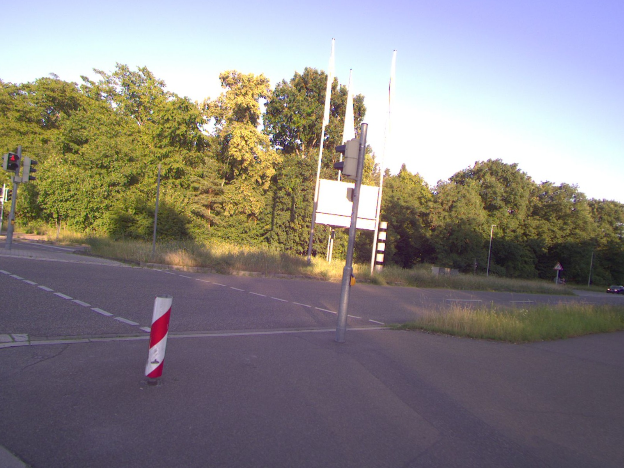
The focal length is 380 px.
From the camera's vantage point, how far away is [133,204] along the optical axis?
34.7 m

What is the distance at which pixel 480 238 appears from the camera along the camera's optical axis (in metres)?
62.4

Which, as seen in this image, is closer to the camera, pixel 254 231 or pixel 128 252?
pixel 128 252

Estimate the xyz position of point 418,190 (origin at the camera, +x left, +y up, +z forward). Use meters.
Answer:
(-19.54, 7.62, 71.70)

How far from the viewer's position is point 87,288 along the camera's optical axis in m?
7.97

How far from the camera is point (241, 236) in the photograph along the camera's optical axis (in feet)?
127

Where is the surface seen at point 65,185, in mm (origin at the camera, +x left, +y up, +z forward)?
(20546, 3836, 31502)

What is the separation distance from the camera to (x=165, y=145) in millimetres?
44146

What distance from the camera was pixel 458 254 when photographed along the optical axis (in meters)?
65.1

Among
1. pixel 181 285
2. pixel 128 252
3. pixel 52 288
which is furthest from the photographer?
pixel 128 252

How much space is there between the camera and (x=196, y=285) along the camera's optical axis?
10.5 meters

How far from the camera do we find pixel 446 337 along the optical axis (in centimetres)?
794

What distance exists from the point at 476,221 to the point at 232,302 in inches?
2343

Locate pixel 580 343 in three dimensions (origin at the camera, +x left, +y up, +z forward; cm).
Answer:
(-617, -242, 900)

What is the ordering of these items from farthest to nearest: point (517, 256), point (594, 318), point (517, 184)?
1. point (517, 184)
2. point (517, 256)
3. point (594, 318)

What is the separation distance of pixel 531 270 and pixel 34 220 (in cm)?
7890

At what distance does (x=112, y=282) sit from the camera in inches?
360

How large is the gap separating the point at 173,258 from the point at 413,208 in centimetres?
5393

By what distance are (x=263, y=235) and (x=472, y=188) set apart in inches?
1413

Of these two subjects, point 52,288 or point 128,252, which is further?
point 128,252

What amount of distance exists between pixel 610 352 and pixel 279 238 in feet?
112

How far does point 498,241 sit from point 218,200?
171 ft

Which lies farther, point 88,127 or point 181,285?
point 88,127
